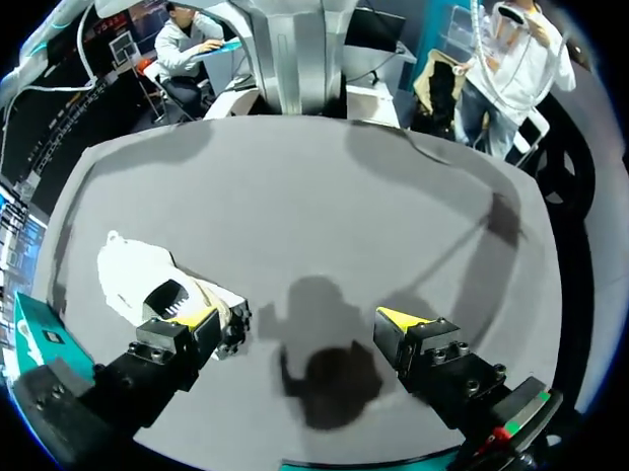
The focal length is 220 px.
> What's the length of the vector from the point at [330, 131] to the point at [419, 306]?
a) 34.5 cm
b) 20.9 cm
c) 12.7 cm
a
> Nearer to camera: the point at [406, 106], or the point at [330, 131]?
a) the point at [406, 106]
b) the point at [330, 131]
b
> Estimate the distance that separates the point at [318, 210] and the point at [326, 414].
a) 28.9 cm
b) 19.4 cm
a
